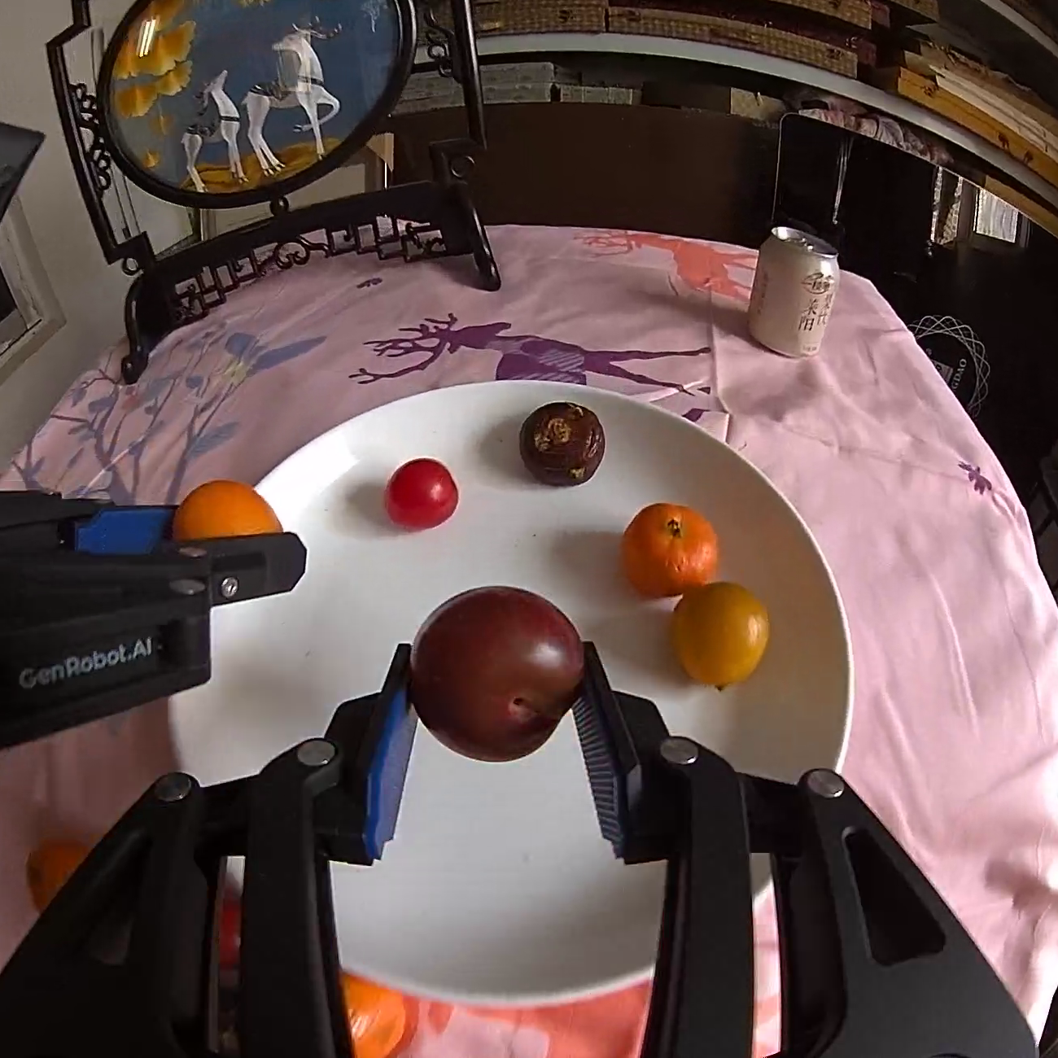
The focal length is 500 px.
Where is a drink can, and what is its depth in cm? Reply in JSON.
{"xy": [797, 273], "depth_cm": 26.8}
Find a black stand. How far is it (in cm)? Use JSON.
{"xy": [422, 218], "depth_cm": 41.1}
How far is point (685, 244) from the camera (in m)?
0.468
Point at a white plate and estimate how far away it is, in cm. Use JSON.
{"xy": [499, 898], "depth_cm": 12.9}
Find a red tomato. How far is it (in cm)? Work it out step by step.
Location: (422, 490)
Edges: (384, 493), (457, 493)
Size in the image = 457 − 384 = 73 px
Real size ≈ 3.2 cm
Distance from the camera = focal length × real size ÷ size in the image = 500 × 3.2 ÷ 73 = 21.9 cm
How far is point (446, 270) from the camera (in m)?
0.434
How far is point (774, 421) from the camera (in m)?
0.250
